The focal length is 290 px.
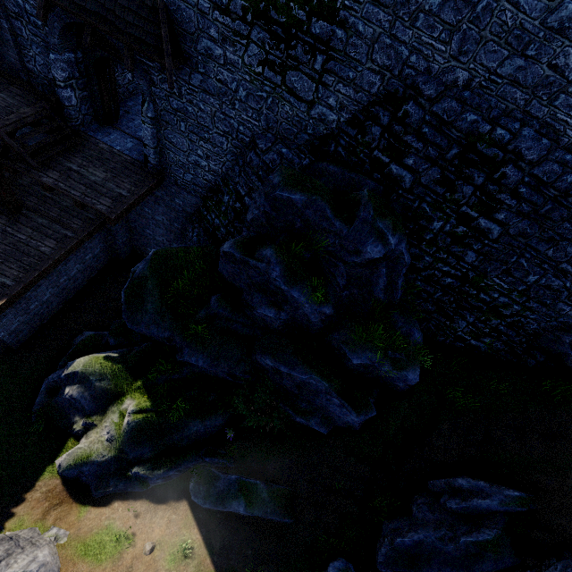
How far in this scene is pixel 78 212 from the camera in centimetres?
1180

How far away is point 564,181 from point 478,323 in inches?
203

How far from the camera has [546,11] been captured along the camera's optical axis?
5.43 meters

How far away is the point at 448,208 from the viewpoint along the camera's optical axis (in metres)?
8.23

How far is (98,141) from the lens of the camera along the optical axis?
36.4ft

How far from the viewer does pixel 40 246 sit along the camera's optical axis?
10570 mm

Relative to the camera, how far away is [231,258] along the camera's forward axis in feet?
29.4

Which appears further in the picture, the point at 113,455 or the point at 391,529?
the point at 113,455

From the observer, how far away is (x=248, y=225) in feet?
33.6

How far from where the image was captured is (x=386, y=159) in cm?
795

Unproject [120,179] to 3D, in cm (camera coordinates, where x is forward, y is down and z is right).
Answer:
(1052, -393, -610)

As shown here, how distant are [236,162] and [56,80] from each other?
6.55 metres

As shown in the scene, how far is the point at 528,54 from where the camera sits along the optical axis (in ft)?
19.4

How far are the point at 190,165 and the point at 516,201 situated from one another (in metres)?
10.4

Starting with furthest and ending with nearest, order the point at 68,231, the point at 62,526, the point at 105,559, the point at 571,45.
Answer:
the point at 68,231 > the point at 62,526 > the point at 105,559 > the point at 571,45

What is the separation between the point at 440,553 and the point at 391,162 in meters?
11.1

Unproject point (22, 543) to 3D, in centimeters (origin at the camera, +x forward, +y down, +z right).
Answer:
(822, 741, -756)

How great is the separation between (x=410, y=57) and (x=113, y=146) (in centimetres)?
1072

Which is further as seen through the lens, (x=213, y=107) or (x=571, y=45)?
(x=213, y=107)

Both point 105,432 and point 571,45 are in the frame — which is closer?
point 571,45

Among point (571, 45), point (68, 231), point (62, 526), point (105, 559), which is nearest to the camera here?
point (571, 45)

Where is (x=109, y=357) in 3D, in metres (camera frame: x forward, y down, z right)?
(10.08, 2.54, -6.22)

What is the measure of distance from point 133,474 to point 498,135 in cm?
1481
